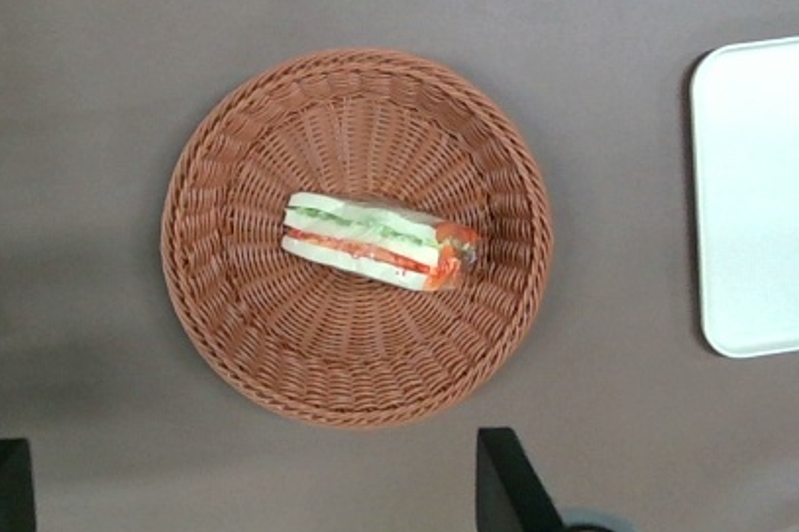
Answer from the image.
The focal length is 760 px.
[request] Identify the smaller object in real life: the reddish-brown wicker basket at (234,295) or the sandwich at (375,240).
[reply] The sandwich.
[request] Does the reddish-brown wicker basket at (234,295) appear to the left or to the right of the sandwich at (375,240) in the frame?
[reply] Left.
